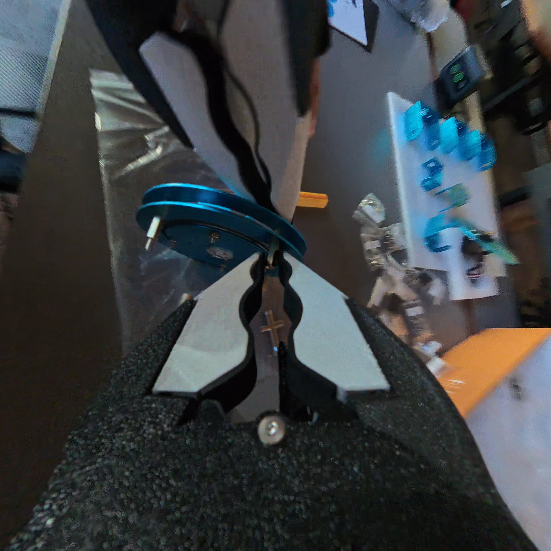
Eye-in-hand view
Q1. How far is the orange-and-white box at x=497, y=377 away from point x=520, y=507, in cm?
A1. 16.3 cm

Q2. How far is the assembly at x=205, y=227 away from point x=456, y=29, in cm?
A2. 89.7 cm

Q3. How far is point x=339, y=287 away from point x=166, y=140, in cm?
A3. 24.7 cm

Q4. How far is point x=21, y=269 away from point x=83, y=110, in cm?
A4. 14.7 cm

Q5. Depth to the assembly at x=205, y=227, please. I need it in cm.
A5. 13.6 cm

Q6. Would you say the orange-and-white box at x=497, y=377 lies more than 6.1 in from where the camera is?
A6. yes

